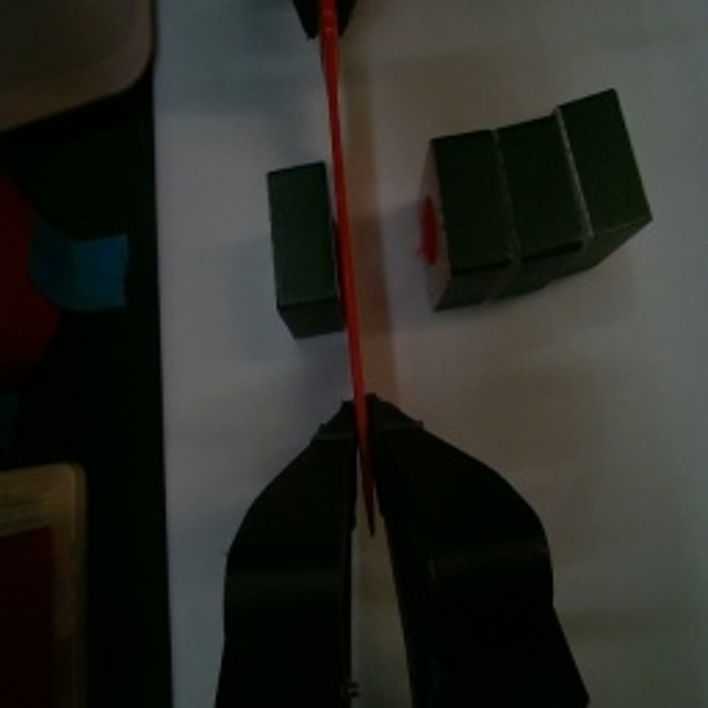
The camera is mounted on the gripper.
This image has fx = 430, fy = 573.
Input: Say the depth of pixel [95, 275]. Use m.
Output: 0.164 m
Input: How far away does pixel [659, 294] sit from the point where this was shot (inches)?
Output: 5.9 in
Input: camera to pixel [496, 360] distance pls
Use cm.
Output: 15.0 cm
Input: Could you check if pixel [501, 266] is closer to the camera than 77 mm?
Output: no
